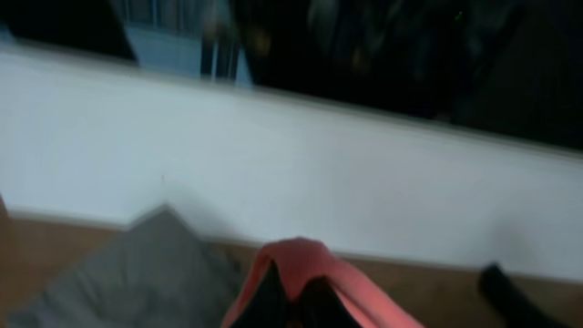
Prompt: Tell me how far into the scene the spot at pixel <353, 74> sits, measured from the camera. Tell me briefly.
Response: The depth is 56.5 centimeters.

Prompt: Let me check the distance from the spot at pixel <501, 148> to the spot at pixel <356, 69>. Tell me briefly.
Response: Close to 36.4 centimeters.

Prompt: The spot at pixel <464, 309>: how much farther than the spot at pixel <147, 153>? Tell me briefly.
Response: By about 12.6 centimeters.

Prompt: Give me the direct distance from the spot at pixel <147, 153> to the spot at pixel <464, 309>. Tell me briefly.
Response: About 82.2 centimeters, straight-line.

Prompt: Tell me how far into the scene the spot at pixel <501, 148> sits, measured from the camera. Tell me briefly.
Response: It's about 63.0 centimeters away.

Prompt: camera to the spot at pixel <89, 218> distance pls
Tell me briefly.
Response: Its depth is about 69.1 centimeters.

